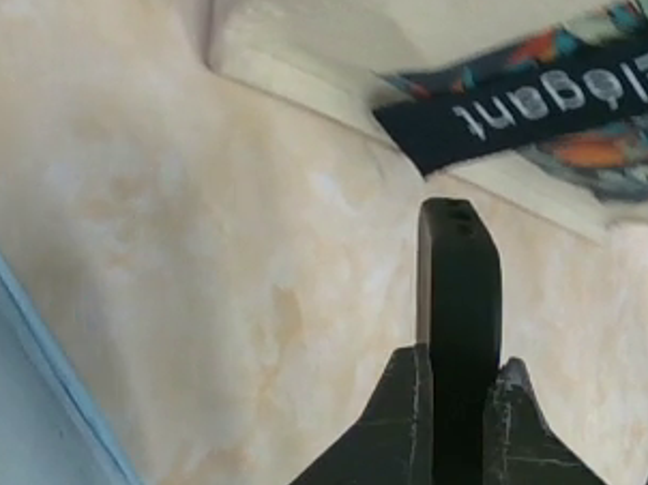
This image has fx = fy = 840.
- Is it the case that pixel <453, 299> is closer to the camera than pixel <254, 196>? Yes or no?
- yes
- What distance separates pixel <234, 22> from the camera?
- ~27.2 cm
- What's the range from the camera to pixel <445, 376>?
- ~13.0 cm
